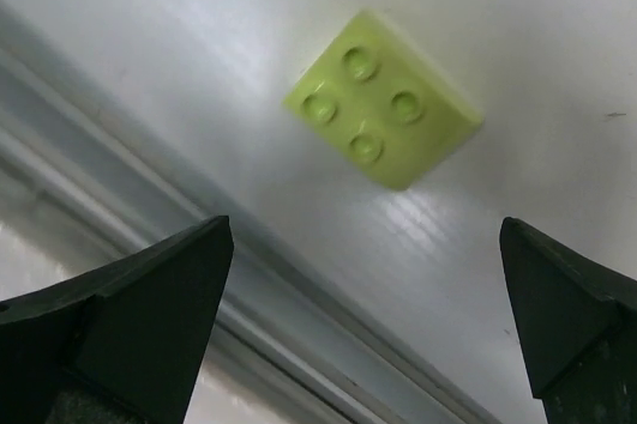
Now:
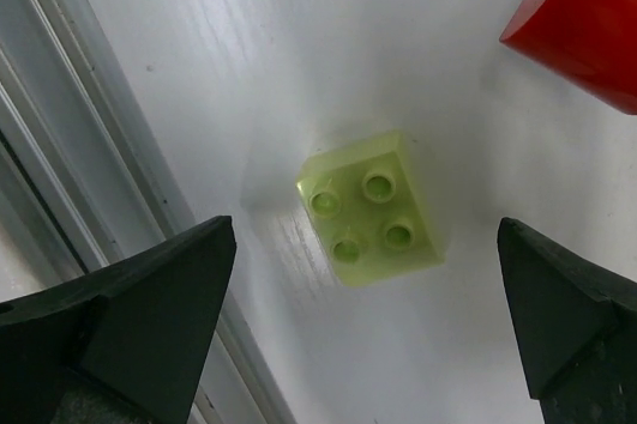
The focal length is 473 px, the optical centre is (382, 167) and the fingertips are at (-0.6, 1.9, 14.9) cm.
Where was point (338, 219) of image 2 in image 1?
[340, 118]
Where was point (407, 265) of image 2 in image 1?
[442, 146]
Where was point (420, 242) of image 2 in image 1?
[433, 103]
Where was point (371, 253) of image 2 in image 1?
[392, 139]
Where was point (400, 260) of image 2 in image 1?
[427, 138]
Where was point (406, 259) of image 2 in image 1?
[433, 135]
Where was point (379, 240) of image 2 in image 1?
[391, 120]
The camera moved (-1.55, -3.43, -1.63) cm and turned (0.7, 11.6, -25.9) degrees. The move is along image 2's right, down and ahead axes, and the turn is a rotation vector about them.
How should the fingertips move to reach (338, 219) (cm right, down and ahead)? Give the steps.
Match in image 1: (340, 118)
Lens distortion: small
With the camera's turn undone = (340, 118) rotated by (-0.7, -11.6, 25.9) degrees = (270, 86)
Shift in y = 86 - 219 = -133 px
Pixels from centre = 86 - 167 = -81 px
Depth = (focal length * move down - pixels from centre * move ahead) / shift = (473 * (-3.43) - (-81) * (-1.63)) / (-133) = (-1622.39 - 132.03) / (-133) = -1754.42 / (-133) = 13.2 cm
Right of the camera = (x - centre x) * depth / focal length = (338 - 382) * 13.2 / 473 = -1.2 cm
Down from the camera = (y - centre y) * depth / focal length = (219 - 167) * 13.2 / 473 = 1.5 cm
From the fingertips = (right, down, depth) - fingertips = (-1.2, 1.5, 13.2) - (-0.6, 1.9, 14.9) = (-0.6, -0.4, -1.7) cm
Between the fingers? maybe
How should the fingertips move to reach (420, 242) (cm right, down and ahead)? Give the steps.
Match in image 1: (433, 103)
Lens distortion: small
With the camera's turn undone = (433, 103) rotated by (-0.7, -11.6, 25.9) degrees = (362, 116)
Shift in y = 116 - 242 = -126 px
Pixels from centre = 116 - 167 = -51 px
Depth = (focal length * move down - pixels from centre * move ahead) / shift = (473 * (-3.43) - (-51) * (-1.63)) / (-126) = (-1622.39 - 83.13) / (-126) = -1705.52 / (-126) = 13.5 cm
Right of the camera = (x - centre x) * depth / focal length = (420 - 382) * 13.5 / 473 = 1.1 cm
Down from the camera = (y - centre y) * depth / focal length = (242 - 167) * 13.5 / 473 = 2.1 cm
From the fingertips = (right, down, depth) - fingertips = (1.1, 2.1, 13.5) - (-0.6, 1.9, 14.9) = (1.7, 0.2, -1.4) cm
Between the fingers? yes
